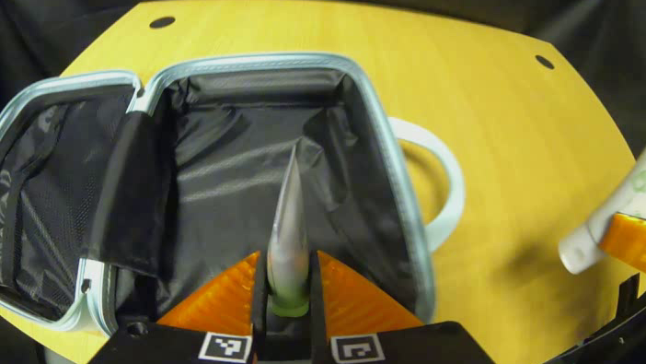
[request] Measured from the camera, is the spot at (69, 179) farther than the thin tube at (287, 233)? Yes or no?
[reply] yes
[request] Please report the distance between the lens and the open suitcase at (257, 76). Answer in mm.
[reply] 287 mm
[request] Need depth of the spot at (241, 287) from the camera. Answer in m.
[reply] 0.111 m
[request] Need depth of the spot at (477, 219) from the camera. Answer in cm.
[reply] 28.5 cm
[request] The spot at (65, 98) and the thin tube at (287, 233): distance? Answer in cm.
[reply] 36.1 cm
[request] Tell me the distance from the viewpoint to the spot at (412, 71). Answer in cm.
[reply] 41.1 cm
